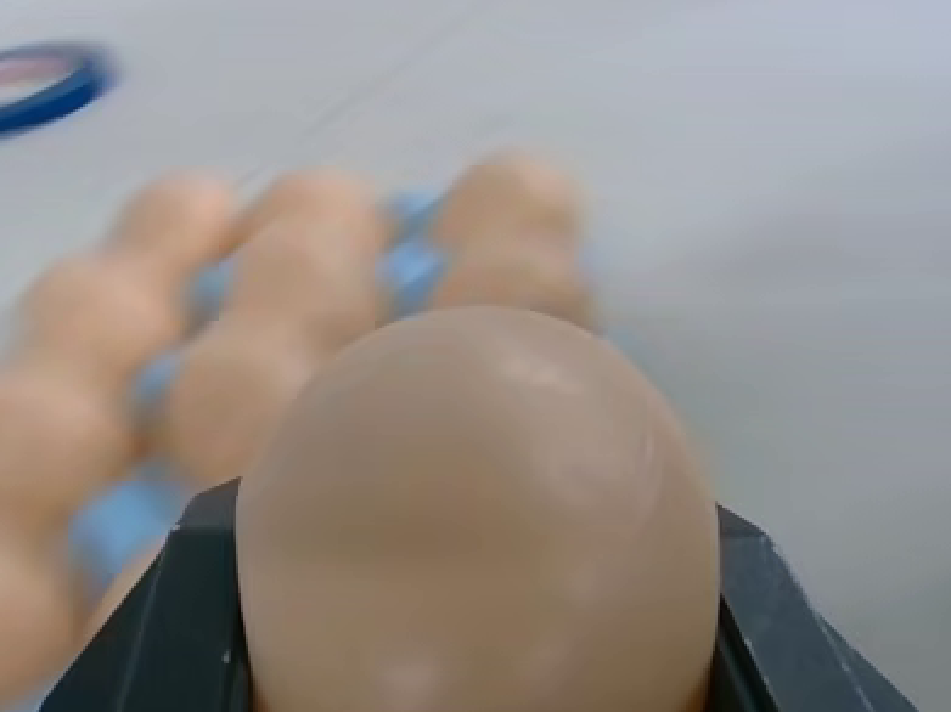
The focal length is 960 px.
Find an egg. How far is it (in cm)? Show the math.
Location: (480, 540)
Opposite edges: (242, 597), (716, 597)
Size in pixels = 716 - 242 = 474 px
Real size ≈ 3.5 cm
Distance = focal length · real size / size in pixels = 960 · 3.5 / 474 = 7.1 cm
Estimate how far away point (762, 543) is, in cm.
7.7
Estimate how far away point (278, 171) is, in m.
0.38
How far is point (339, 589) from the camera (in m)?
0.07
